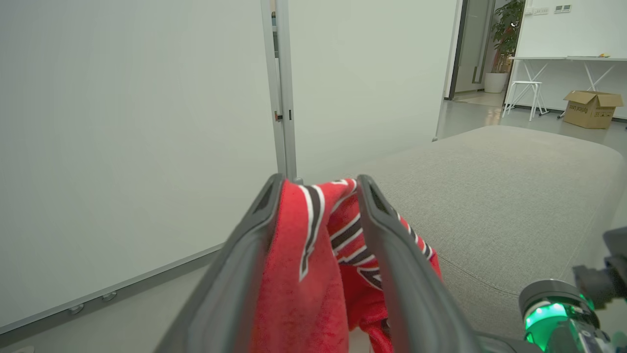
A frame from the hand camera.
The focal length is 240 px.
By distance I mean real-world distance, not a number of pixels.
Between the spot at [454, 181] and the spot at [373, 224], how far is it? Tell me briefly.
Estimated: 60.0cm.

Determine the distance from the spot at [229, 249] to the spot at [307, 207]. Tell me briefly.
Estimated: 3.6cm.

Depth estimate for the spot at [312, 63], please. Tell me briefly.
About 80.9cm from the camera.

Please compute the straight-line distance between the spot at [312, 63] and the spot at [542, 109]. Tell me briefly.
Approximately 360.5cm.

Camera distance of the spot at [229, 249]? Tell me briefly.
Looks like 7.1cm.

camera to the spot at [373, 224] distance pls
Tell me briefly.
About 8.3cm from the camera.

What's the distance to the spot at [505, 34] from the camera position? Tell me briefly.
Looks like 408.5cm.

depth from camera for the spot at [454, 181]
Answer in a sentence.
The spot at [454, 181] sits about 58.6cm away.

